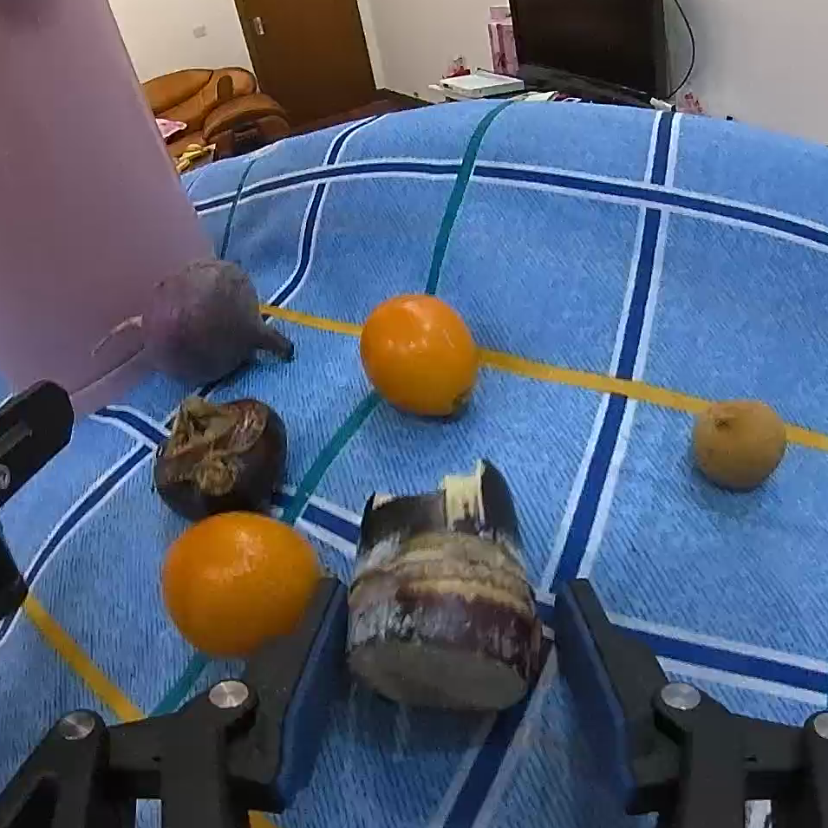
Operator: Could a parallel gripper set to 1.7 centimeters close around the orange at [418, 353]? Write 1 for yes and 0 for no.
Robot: 0
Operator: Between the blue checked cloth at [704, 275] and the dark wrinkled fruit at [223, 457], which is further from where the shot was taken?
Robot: The blue checked cloth is the farther one.
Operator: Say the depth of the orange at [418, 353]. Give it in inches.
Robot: Its depth is about 6.2 inches.
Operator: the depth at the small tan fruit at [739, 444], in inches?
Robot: The depth is 5.0 inches.
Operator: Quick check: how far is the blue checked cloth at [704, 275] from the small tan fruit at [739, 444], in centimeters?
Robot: Around 7.5 centimeters.
